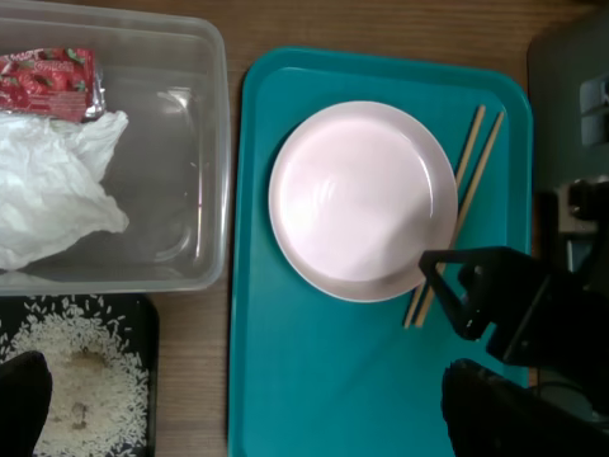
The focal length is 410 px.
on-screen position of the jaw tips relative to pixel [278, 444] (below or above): above
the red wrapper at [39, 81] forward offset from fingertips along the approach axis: 267 millimeters
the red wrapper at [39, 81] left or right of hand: left
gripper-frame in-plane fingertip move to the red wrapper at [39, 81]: left 163 millimeters, up 35 millimeters
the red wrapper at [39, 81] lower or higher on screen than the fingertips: higher
